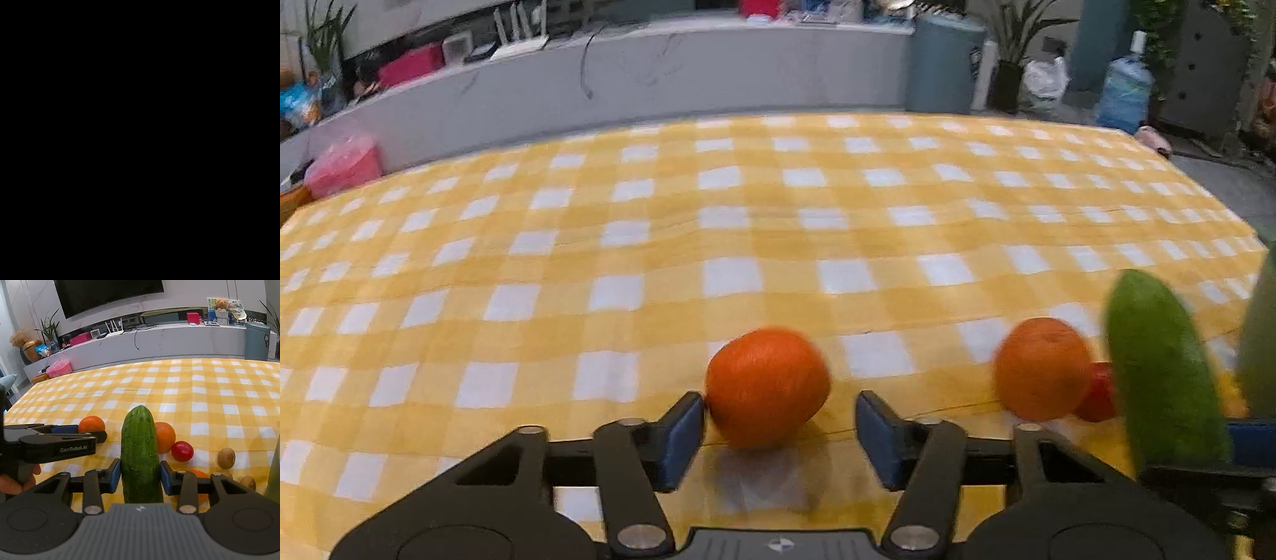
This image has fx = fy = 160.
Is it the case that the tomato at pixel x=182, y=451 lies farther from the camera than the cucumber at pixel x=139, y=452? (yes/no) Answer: yes
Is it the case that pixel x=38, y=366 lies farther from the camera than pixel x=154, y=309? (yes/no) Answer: yes
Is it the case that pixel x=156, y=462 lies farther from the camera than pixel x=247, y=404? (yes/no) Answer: no
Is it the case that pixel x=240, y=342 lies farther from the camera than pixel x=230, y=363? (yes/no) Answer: yes
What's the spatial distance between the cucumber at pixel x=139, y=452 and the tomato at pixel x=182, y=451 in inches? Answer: 3.8 inches
